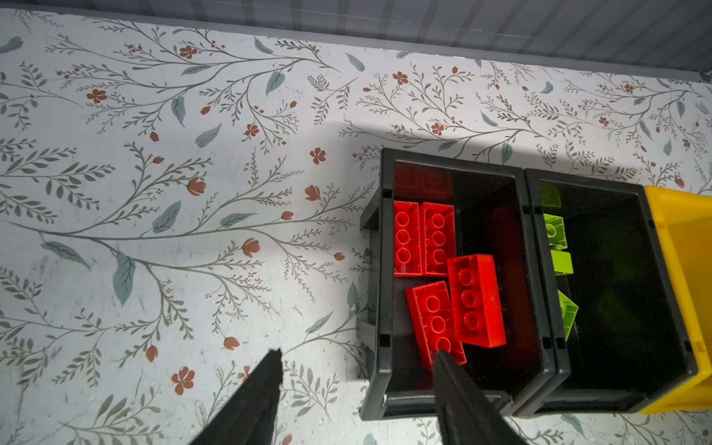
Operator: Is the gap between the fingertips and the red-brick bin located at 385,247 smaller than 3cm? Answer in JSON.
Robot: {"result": false}
